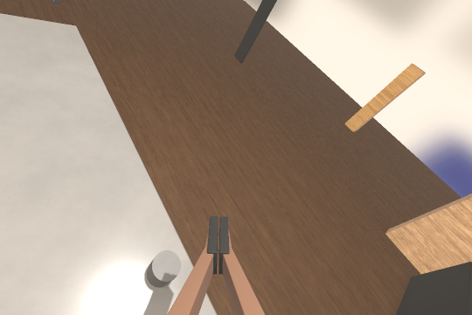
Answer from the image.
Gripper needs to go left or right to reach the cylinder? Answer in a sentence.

To bring the tool in line with the cylinder, nudge it left.

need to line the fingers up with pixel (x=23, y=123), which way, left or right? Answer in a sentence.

The side of the gripper that pixel (x=23, y=123) is on is the left.

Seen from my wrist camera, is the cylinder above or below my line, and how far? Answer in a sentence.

Looking through the wrist camera, the vertical separation between the gripper's forward line and the cylinder is 2.7 in down.

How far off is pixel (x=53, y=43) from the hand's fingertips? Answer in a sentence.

The distance from the fingertips to pixel (x=53, y=43) is 16.2 in.

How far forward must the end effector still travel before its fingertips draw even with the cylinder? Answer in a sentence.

To be level with the cylinder, the gripper must still advance 1.1 in.

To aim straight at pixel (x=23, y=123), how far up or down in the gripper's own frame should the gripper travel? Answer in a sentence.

The gripper's vertical error to pixel (x=23, y=123), expressed in its own frame, is 1.8 in up.

